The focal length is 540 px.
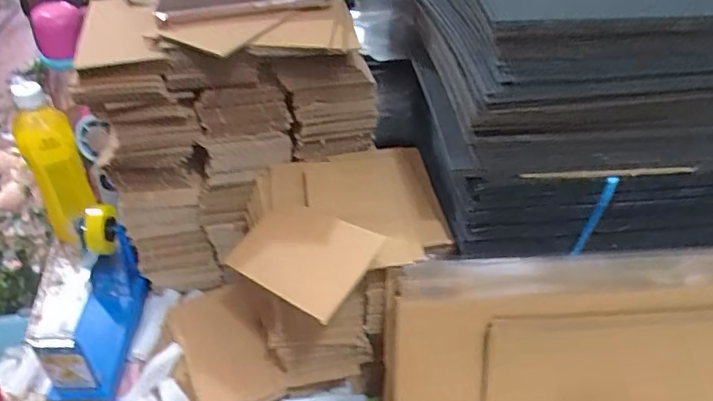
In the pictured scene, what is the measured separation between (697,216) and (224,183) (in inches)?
17.54

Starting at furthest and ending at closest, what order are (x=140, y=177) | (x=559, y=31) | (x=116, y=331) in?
(x=116, y=331) → (x=140, y=177) → (x=559, y=31)

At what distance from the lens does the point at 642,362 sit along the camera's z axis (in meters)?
0.472

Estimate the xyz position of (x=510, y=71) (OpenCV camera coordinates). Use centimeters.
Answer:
(10.1, -8.5, 35.4)

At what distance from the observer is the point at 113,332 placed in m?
0.676

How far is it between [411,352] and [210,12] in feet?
1.181

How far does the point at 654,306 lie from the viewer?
46.3cm

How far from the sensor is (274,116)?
531mm

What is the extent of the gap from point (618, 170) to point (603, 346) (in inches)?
6.03

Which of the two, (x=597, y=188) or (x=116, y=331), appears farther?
(x=116, y=331)

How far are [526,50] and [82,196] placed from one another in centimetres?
57.5

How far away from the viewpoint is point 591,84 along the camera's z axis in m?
0.360

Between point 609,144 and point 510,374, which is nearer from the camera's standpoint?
point 609,144

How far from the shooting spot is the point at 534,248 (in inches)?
18.33

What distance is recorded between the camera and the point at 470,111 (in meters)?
0.420

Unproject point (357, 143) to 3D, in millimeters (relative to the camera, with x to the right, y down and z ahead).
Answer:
(1, -62, 583)

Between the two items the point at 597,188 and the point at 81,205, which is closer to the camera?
the point at 597,188

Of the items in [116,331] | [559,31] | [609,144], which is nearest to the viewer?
[559,31]

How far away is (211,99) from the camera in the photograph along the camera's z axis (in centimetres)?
50.0

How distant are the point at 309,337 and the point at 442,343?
124mm

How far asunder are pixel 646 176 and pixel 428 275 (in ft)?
0.627

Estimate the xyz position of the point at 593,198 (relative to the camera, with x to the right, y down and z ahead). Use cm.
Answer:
(19.1, -0.2, 43.7)

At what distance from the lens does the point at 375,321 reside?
0.495 metres
